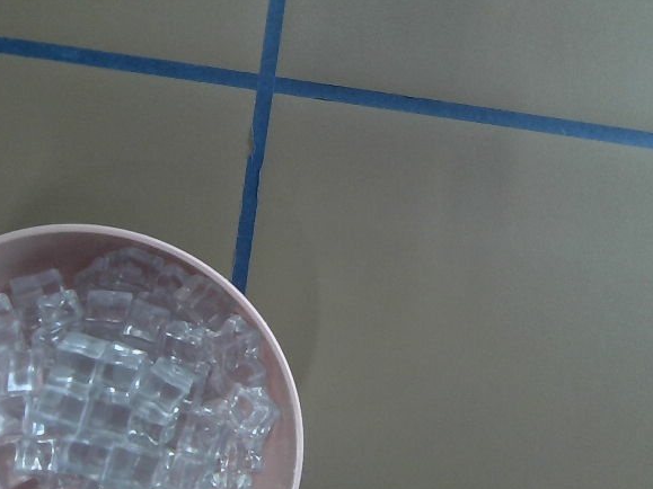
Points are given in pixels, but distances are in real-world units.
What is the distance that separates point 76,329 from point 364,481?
202 millimetres

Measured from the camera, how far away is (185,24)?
32.4 centimetres

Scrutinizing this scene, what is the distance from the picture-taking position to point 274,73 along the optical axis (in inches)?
12.87

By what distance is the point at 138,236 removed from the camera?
0.768ft

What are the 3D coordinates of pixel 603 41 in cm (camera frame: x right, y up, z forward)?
(17.8, 13.0, 33.3)

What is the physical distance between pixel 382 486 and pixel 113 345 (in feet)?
0.64

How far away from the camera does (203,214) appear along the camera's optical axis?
0.33 meters

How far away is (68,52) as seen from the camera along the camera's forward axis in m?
0.32

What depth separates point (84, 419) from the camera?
272 millimetres

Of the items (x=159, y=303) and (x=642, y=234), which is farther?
(x=642, y=234)

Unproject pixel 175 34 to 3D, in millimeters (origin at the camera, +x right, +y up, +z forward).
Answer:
(-93, 130, 324)

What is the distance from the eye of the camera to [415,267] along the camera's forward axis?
33.5 centimetres

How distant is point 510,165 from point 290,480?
229 millimetres

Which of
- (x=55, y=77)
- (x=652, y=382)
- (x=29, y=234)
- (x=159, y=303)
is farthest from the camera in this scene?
(x=652, y=382)

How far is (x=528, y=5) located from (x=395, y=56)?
91mm

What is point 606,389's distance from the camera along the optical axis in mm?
343

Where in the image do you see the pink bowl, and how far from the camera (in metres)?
(291, 430), 0.252 metres
